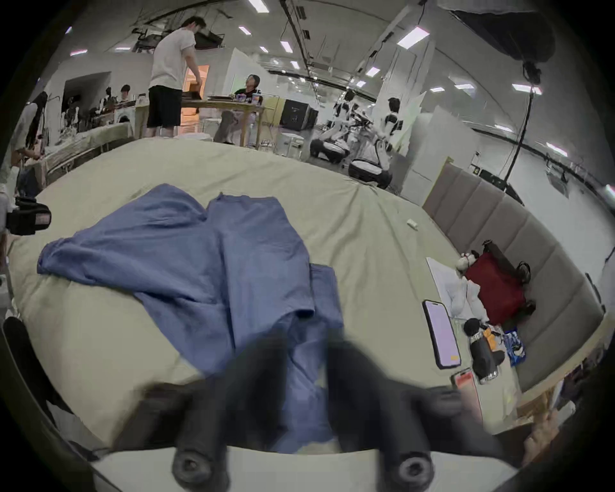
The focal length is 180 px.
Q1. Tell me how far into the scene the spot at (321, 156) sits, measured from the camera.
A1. Approx. 3317 mm.

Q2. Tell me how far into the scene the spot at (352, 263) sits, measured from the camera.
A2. Approx. 379 mm.

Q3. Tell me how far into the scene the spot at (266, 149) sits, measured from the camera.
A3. Approx. 3018 mm.

